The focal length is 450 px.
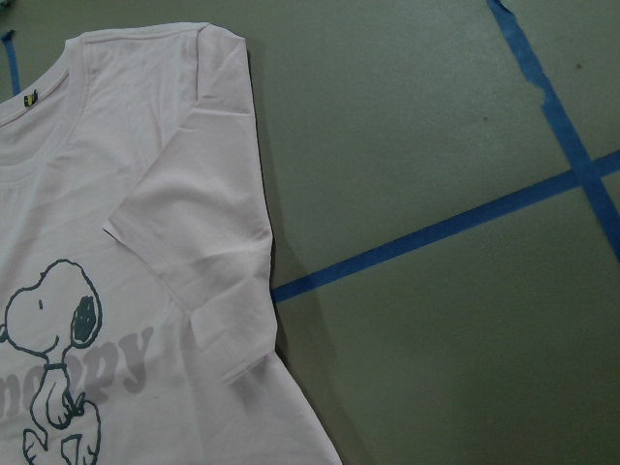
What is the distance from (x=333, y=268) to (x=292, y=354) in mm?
61

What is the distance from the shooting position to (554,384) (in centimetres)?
23.2

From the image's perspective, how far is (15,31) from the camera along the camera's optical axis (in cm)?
44.8

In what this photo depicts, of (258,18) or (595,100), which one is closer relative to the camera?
(595,100)

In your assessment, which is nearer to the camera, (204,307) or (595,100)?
(595,100)

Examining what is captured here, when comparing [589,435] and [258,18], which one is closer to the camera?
[589,435]

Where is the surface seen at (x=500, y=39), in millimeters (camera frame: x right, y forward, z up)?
(113, 267, 115)

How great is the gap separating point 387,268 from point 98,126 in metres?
0.278

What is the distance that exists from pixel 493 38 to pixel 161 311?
11.32 inches

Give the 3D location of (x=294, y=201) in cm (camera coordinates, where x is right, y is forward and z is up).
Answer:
(-1.1, 30.3, 2.0)

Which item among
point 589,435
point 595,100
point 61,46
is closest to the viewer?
point 589,435

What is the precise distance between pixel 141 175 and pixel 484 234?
0.260 m

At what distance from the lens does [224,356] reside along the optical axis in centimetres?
28.5

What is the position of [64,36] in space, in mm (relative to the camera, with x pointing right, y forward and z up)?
(-232, 419, 183)

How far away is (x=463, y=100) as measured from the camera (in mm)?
271

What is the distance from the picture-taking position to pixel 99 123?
0.384m

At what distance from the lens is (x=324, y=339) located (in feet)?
0.925

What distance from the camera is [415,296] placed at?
10.43 inches

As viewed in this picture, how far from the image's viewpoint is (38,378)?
36.9cm

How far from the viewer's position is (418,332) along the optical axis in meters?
0.262

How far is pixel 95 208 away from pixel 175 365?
0.151 meters

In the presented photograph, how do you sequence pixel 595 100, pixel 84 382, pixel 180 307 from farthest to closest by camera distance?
pixel 84 382
pixel 180 307
pixel 595 100

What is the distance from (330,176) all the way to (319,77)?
0.236 ft
